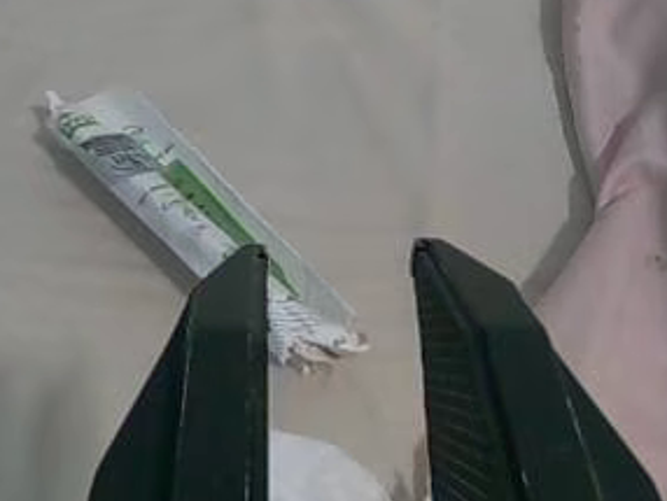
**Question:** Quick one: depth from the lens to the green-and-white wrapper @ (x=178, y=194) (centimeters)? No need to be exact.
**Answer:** Roughly 31 cm from the viewpoint.

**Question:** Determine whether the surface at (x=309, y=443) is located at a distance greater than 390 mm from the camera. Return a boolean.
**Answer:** False

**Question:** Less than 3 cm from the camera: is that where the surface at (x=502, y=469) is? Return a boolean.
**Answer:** False

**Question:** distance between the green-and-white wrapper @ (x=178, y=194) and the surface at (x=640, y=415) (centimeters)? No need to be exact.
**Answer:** Somewhere around 16 cm.

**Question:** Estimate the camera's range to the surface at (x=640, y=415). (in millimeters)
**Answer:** Its depth is about 296 mm.

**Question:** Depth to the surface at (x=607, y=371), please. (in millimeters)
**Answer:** Looks like 305 mm.

